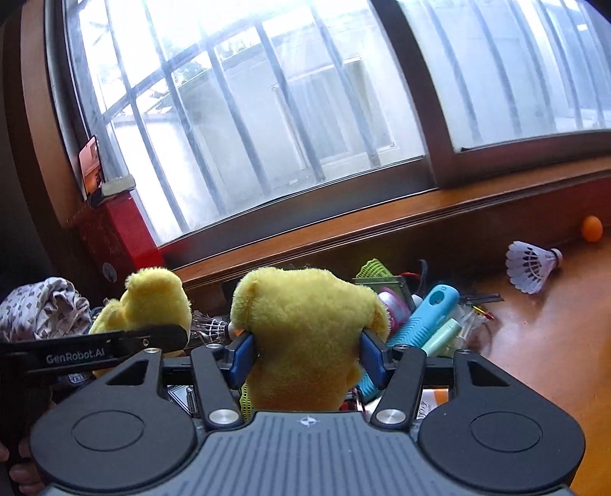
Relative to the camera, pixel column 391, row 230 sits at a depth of 0.35 metres.
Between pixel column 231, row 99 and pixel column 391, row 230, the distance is 0.45 metres.
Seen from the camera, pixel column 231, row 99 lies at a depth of 0.52 metres.
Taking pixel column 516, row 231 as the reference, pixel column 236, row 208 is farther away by 0.31 metres.
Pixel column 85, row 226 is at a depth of 0.44 metres.
